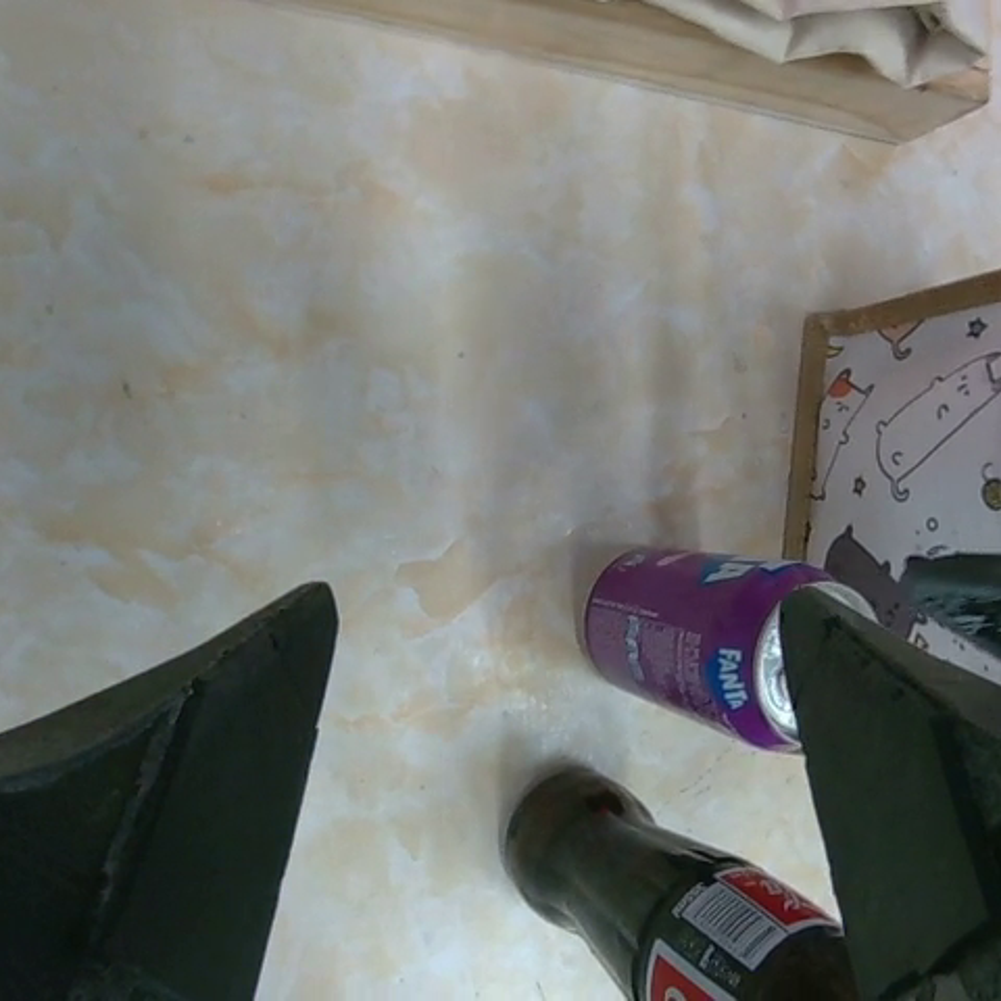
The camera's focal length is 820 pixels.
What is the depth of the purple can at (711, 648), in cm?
28.8
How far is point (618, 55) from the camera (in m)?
0.342
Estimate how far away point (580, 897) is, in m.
0.284
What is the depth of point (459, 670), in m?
0.330
